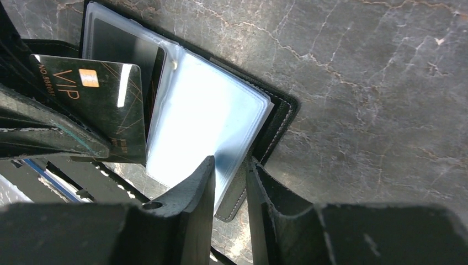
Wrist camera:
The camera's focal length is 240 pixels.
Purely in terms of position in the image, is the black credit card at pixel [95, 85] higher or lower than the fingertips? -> Higher.
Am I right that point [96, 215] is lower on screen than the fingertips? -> Yes.
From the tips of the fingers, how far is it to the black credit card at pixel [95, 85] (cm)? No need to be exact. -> Approximately 9 centimeters.
